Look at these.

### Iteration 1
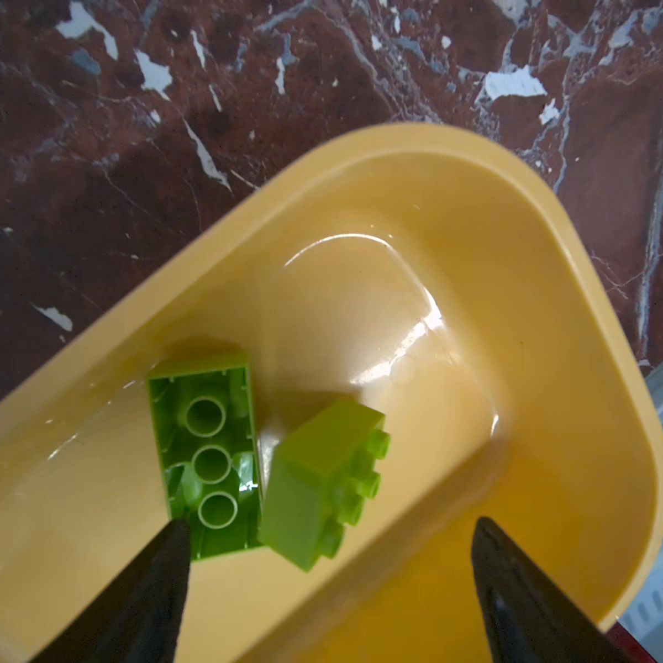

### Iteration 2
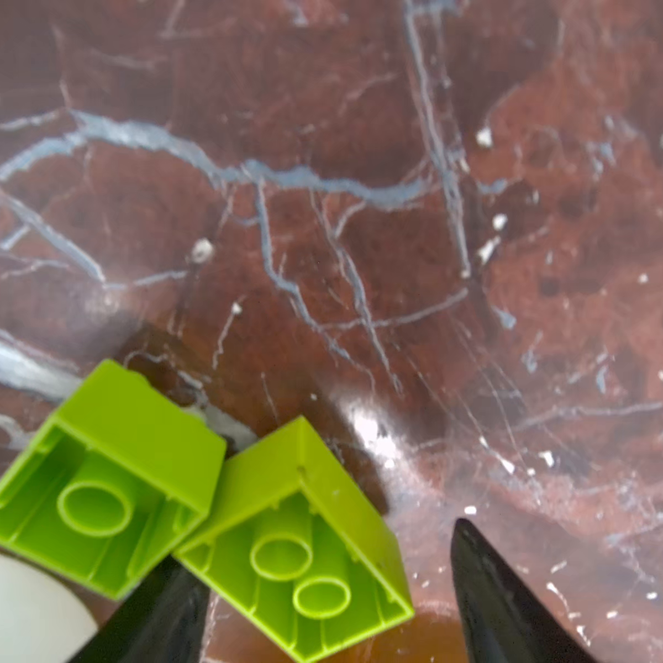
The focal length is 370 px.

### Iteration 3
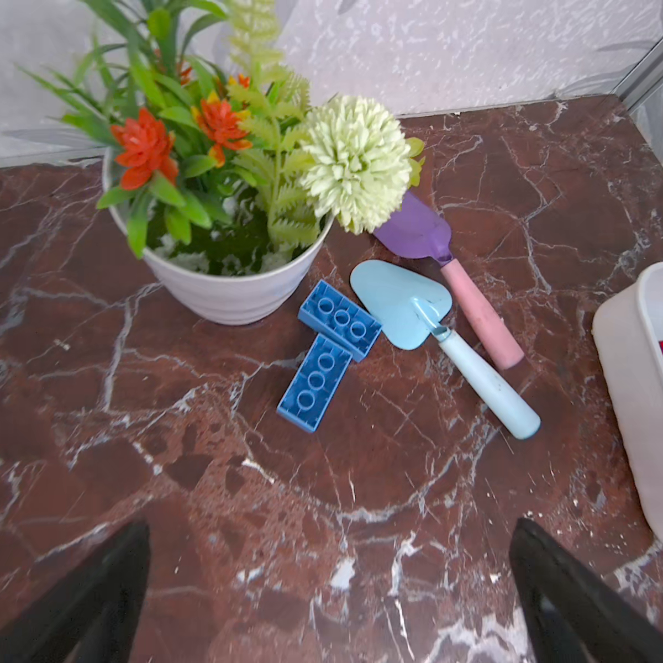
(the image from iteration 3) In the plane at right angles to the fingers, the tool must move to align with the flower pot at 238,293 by 5 cm to the left and 1 cm up.
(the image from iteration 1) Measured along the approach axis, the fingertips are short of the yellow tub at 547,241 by 3 cm.
